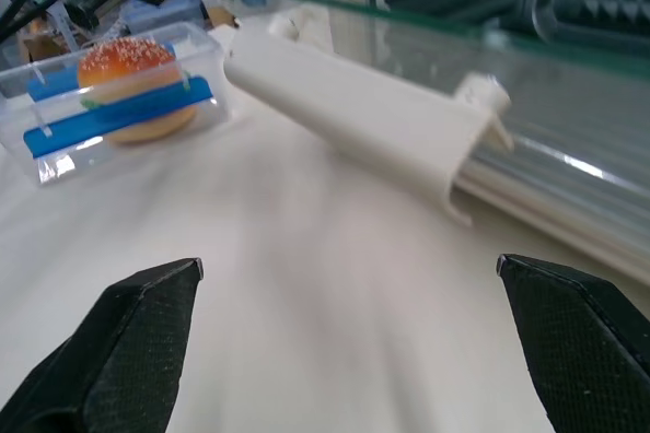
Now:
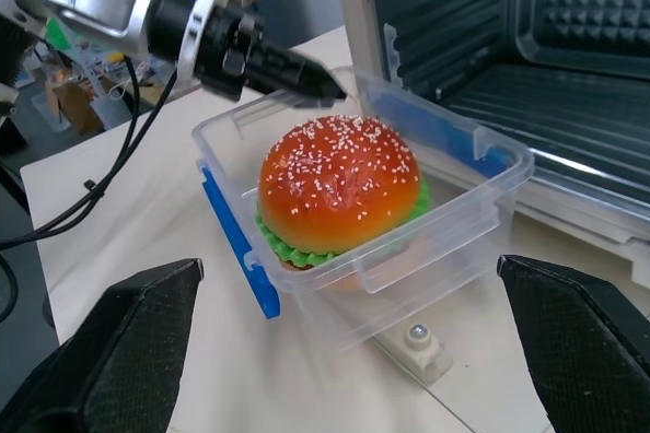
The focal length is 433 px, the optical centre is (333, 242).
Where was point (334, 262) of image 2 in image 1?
moved
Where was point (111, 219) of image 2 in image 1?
[32, 188]
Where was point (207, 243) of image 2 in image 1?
[136, 228]
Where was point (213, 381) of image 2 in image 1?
hidden
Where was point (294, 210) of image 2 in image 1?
moved
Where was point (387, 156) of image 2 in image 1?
moved
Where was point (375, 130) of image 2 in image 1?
moved
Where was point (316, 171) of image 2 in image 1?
moved
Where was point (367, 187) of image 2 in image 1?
moved
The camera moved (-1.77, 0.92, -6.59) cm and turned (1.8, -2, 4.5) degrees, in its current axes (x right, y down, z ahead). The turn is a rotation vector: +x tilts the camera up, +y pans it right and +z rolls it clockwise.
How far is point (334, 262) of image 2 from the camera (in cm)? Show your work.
In image 1: it moved, so can't triangulate
Estimated depth ≈ 18.2 cm
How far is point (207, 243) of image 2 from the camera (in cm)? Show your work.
In image 1: (136, 228)
Lens distortion: small
With the camera's turn undone = (136, 228) rotated by (-1.8, 2, -4.5) degrees = (154, 256)
Disparity in x = 154 − 207 = -53 px
Pixels from centre = 154 − 333 = -179 px
Depth = (focal length × move right − pixels from centre × move ahead) / disparity = (433 × (-1.77) − (-179) × (-6.59)) / (-53) = (-766.41 − 1179.61) / (-53) = -1946.02 / (-53) = 36.7 cm
